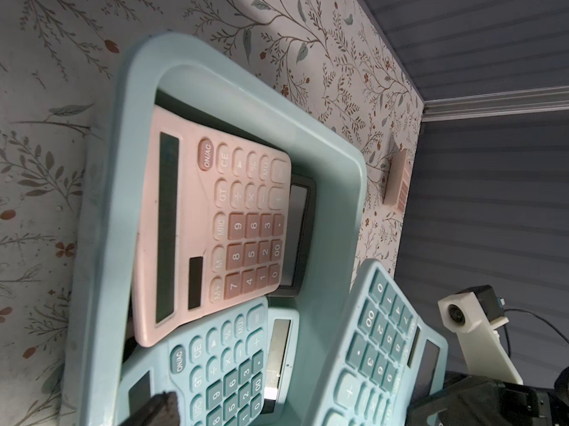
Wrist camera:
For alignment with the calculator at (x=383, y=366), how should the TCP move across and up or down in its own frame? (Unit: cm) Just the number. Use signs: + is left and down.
[-5.1, 6.9]
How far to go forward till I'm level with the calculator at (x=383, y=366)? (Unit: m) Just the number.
0.076
